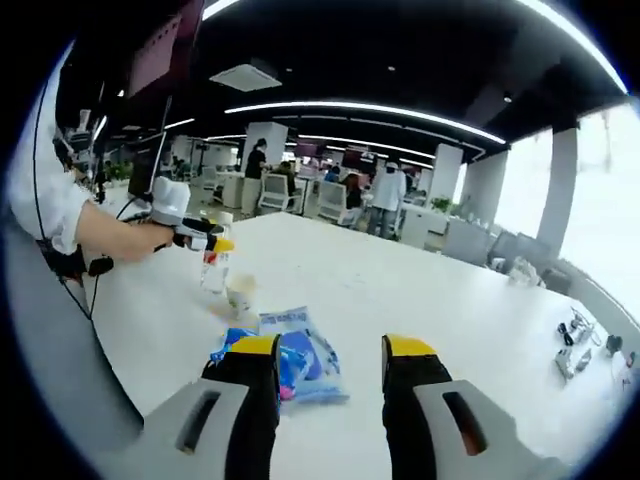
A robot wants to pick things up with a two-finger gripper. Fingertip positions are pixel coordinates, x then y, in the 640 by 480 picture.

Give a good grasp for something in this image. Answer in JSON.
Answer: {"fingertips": [[222, 295], [261, 294]]}

